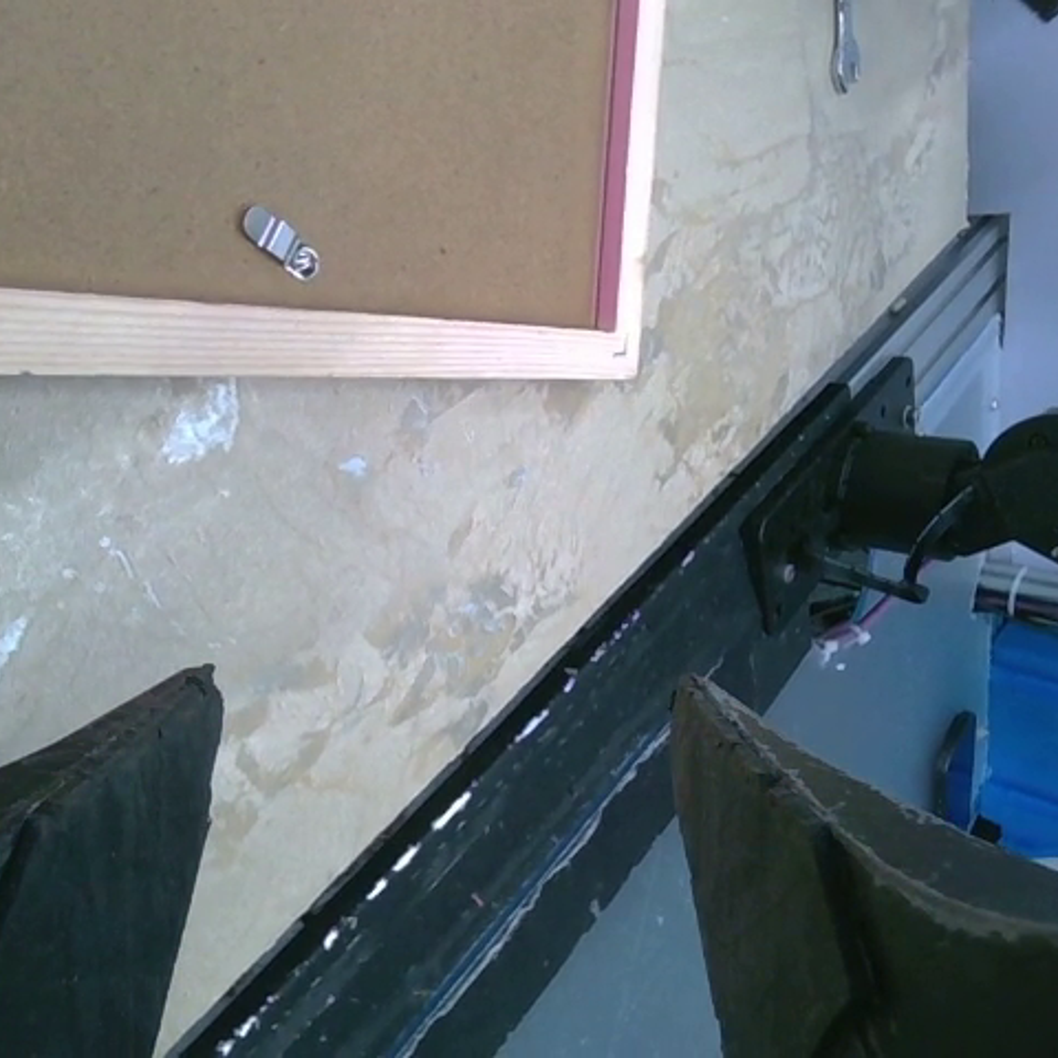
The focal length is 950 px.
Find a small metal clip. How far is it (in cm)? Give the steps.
Position in the image: (265, 230)
Edges: (246, 211), (316, 272)
Apparent size = sqrt((316 - 246)^2 + (272 - 211)^2) = 93 px
True size ≈ 2.1 cm
Distance = focal length * true size / apparent size = 950 * 2.1 / 93 = 21.5 cm
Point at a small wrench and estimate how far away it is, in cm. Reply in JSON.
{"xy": [849, 54], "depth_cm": 43.6}
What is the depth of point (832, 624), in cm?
53.5
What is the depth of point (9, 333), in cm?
16.6
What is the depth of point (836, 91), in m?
0.44
